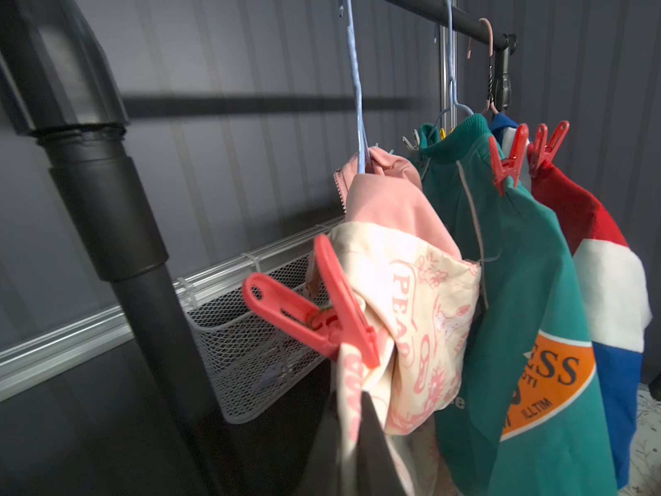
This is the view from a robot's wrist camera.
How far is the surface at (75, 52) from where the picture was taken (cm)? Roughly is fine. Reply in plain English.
Roughly 10 centimeters from the viewpoint.
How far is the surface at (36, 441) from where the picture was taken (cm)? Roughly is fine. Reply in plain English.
Roughly 27 centimeters from the viewpoint.
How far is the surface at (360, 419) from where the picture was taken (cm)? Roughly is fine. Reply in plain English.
Roughly 8 centimeters from the viewpoint.
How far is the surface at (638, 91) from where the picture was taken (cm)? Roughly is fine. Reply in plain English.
Roughly 51 centimeters from the viewpoint.
